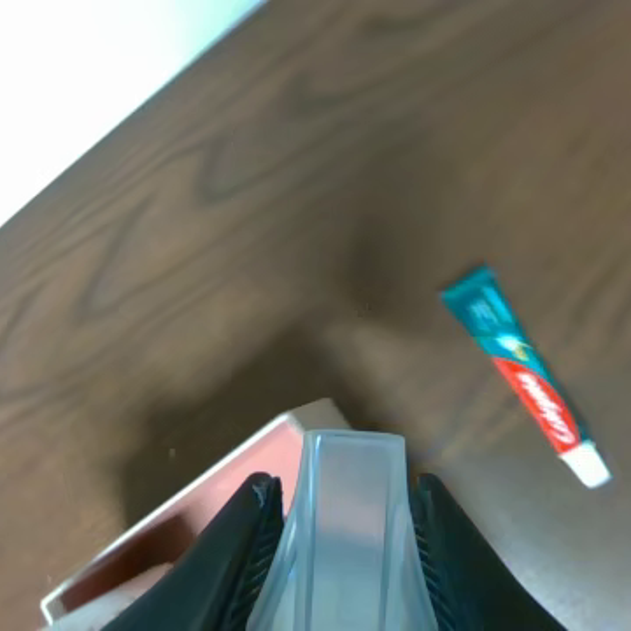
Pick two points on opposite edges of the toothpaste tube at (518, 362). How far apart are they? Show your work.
Physical size ≈ 15.1 cm
Endpoints: (463, 279), (599, 484)
Apparent size = √((599 - 463)² + (484 - 279)²) = 246 px
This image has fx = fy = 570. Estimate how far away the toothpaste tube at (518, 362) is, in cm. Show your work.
Distance = focal length · physical size / apparent size = 570 · 15.1 / 246 = 35.0 cm
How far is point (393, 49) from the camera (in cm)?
39.6
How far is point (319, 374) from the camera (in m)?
0.394
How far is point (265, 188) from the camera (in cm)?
41.1
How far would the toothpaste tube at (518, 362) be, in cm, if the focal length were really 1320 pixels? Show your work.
Distance = focal length · physical size / apparent size = 1320 · 15.1 / 246 = 81.0 cm
